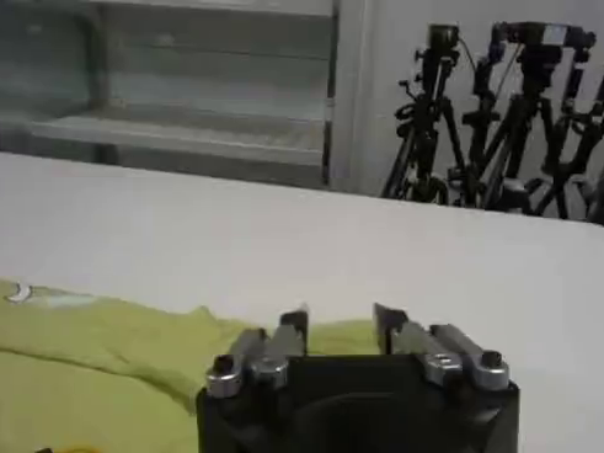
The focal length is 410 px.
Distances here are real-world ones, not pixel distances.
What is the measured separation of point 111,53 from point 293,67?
66.1 cm

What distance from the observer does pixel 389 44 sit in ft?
4.603

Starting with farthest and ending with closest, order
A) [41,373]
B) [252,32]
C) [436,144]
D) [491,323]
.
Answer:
[252,32], [436,144], [491,323], [41,373]

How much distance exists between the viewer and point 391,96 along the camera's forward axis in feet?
4.738

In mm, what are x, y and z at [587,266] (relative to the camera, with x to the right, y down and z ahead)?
(331, 46, 444)

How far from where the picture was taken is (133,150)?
1589 mm

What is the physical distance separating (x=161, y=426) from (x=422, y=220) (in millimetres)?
408

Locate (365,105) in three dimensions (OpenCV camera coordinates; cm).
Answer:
(23.3, -43.7, 146.6)

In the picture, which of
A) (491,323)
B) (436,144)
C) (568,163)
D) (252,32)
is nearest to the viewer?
(491,323)

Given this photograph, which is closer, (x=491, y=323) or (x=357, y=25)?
(x=491, y=323)

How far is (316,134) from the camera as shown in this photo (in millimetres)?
1271

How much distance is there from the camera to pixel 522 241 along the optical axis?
0.496 m

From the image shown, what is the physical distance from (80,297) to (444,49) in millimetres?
903

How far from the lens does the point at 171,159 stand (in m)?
1.564

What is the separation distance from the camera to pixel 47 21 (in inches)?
51.69

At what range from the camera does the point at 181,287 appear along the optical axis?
1.282ft

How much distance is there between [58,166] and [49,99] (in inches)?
32.43

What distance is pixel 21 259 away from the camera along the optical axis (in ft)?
1.410

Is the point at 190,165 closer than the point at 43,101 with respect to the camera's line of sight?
No

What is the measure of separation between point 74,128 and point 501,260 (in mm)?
1218

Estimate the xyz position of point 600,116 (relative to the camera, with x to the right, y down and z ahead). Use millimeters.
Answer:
(887, -327, 1137)

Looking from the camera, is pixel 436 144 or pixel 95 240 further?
pixel 436 144

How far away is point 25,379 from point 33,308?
88 mm
